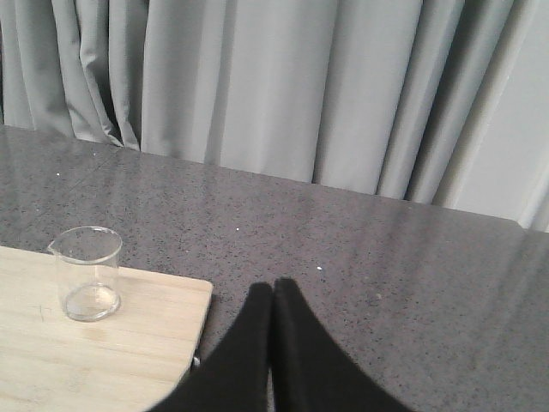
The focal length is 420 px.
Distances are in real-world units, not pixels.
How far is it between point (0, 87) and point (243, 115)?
394 millimetres

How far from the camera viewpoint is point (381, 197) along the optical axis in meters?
0.697

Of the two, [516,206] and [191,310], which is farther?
[516,206]

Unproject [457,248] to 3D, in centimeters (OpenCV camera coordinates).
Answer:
(24.9, 7.1, 58.5)

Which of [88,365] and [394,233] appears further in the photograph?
[394,233]

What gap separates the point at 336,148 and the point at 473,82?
0.222 m

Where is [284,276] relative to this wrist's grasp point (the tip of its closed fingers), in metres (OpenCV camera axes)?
(0.007, 0.056, 0.344)

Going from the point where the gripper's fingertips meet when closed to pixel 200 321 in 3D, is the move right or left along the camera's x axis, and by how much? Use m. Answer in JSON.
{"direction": "left", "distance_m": 0.066}

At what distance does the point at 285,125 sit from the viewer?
66.5cm

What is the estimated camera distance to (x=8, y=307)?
33.6 centimetres

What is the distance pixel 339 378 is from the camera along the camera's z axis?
0.232 feet

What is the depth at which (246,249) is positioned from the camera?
19.59 inches

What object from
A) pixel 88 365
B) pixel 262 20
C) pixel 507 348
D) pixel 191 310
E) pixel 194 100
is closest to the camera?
pixel 88 365

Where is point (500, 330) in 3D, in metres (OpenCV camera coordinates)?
(0.232, 0.139, 0.441)

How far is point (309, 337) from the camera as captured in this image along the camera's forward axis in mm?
85

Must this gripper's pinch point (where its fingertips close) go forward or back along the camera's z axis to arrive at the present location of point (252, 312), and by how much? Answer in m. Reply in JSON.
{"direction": "back", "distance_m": 0.023}

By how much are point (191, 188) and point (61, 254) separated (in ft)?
0.998

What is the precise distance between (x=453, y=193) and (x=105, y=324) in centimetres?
57.2

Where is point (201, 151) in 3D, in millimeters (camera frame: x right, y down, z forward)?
(-130, -77, 715)

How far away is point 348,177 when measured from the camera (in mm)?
704

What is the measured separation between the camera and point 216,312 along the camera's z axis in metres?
0.396

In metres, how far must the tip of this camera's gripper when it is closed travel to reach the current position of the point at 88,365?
0.243

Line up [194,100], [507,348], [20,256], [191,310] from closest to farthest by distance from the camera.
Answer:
[191,310] → [20,256] → [507,348] → [194,100]

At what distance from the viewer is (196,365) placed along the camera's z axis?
32.3 cm

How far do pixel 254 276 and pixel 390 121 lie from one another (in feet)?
1.143

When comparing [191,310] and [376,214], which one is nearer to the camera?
[191,310]

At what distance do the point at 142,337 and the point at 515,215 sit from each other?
2.058ft
